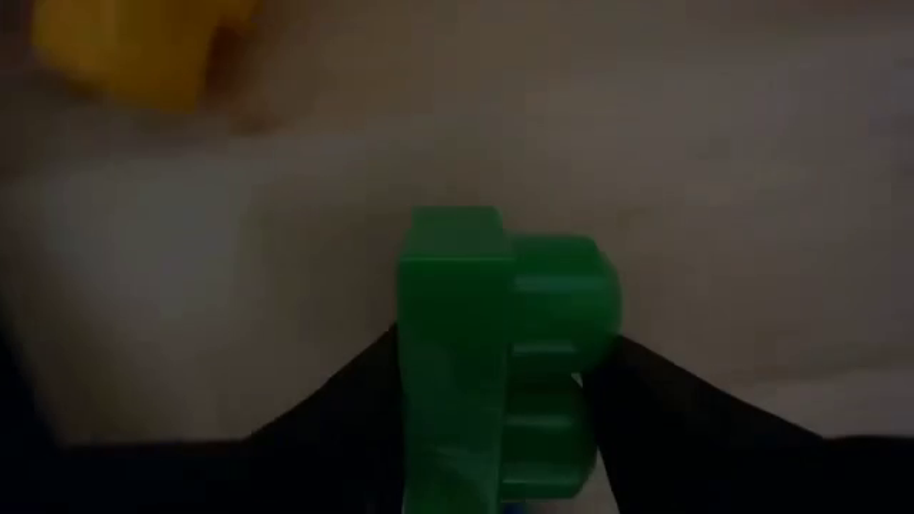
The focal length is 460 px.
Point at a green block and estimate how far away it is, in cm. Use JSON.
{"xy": [509, 301], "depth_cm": 7.5}
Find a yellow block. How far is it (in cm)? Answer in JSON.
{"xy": [129, 44], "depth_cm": 8.2}
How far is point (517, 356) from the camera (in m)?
0.08
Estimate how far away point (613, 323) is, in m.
0.08
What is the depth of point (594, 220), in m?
0.12
